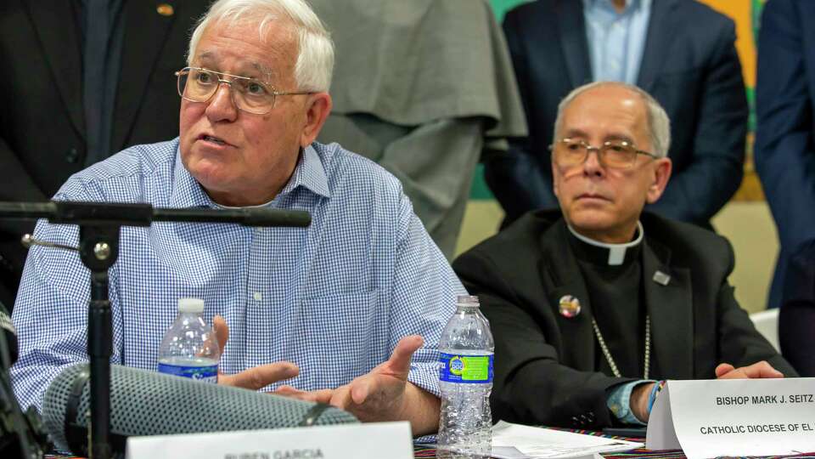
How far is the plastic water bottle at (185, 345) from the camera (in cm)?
434.0
